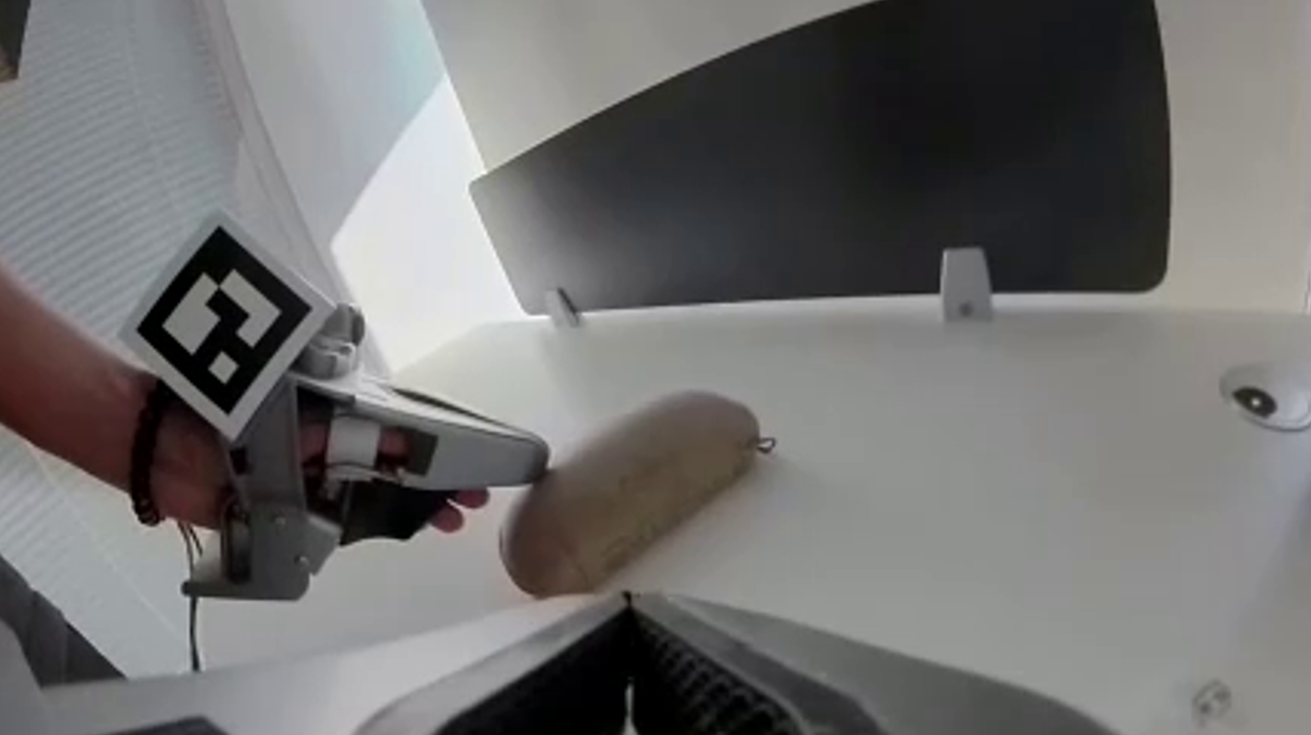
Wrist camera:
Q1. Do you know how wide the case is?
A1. 6.7 cm

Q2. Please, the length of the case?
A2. 15.9 cm

